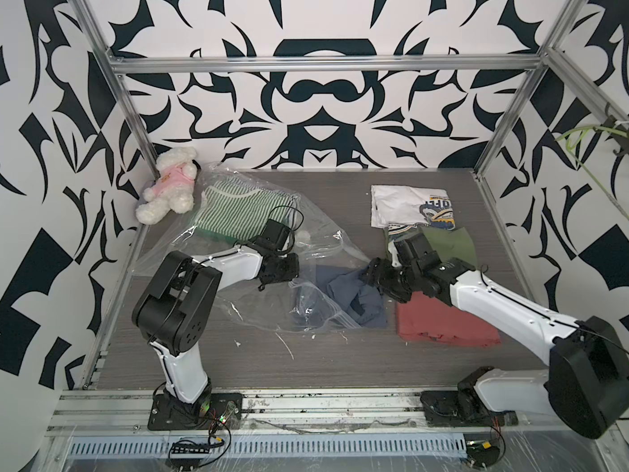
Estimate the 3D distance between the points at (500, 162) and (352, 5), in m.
0.732
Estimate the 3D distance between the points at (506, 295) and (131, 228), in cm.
102.9
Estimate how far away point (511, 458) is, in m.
0.700
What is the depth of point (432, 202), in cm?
110.8
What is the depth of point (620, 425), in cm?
73.5
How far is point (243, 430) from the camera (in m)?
0.728
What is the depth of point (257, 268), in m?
0.685
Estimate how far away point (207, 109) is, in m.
1.071
